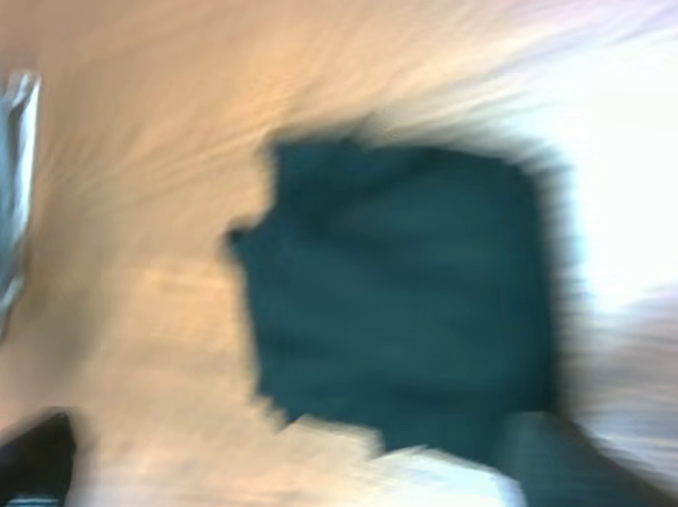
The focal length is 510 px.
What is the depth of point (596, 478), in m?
0.070
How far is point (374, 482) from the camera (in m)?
0.321
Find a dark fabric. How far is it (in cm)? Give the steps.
Pixel: (394, 259)
Opposite edges: (247, 285), (550, 314)
Span in pixels = √((550 − 247)² + (314 − 285)²) = 304 px
Real span ≈ 18.4 cm
Distance = focal length × real span ÷ span in pixels = 510 × 18.4 ÷ 304 = 30.9 cm
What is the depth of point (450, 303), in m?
0.267
